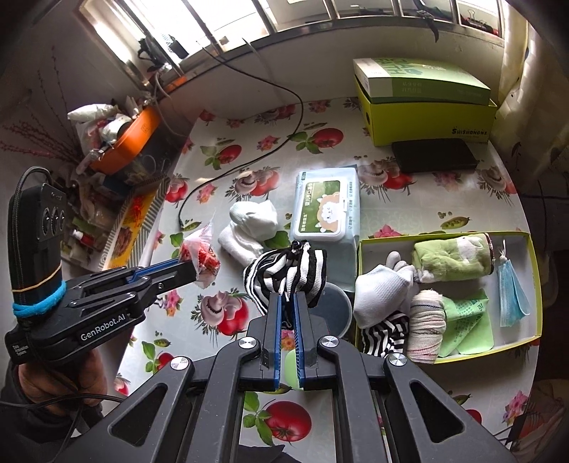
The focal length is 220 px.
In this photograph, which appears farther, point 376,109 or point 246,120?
point 246,120

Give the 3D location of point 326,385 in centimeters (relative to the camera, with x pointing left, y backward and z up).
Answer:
(-1.5, -6.6, -5.2)

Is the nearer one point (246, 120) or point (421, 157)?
point (421, 157)

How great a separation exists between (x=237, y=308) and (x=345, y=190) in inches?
9.31

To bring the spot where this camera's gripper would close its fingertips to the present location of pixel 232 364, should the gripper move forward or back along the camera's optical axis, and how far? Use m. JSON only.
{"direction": "back", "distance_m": 0.062}

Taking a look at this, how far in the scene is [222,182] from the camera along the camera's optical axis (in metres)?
0.473

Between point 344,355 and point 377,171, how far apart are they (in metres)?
0.345

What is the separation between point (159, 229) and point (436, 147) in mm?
622

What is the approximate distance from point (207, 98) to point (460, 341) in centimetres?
74.9

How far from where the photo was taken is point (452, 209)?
262 mm

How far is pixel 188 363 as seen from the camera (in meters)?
0.063

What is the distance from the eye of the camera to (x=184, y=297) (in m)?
0.377

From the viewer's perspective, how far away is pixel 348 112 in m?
0.436

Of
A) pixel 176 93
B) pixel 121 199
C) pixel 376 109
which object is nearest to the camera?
pixel 376 109

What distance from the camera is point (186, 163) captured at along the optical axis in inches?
19.85

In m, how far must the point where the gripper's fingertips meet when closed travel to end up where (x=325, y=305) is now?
0.112

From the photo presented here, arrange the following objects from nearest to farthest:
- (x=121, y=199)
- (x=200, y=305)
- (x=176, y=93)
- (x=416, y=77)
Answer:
(x=416, y=77) < (x=200, y=305) < (x=176, y=93) < (x=121, y=199)

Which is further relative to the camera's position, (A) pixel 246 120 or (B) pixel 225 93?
(A) pixel 246 120

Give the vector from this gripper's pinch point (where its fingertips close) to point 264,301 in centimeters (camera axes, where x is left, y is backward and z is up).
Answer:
(1.4, -0.3, -0.1)

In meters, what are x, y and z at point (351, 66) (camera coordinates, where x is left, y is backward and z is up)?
(-0.152, -0.360, 0.396)

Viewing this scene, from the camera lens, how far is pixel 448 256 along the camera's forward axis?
208mm

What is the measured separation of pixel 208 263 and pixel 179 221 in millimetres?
336

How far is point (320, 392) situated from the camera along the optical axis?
233mm

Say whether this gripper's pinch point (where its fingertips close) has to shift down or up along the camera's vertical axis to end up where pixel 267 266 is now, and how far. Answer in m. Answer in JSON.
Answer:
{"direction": "up", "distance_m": 0.020}

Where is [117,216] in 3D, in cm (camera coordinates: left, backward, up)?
(58.9, -60.5, 8.9)

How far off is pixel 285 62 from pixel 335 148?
0.251 meters

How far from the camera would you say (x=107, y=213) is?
23.58 inches
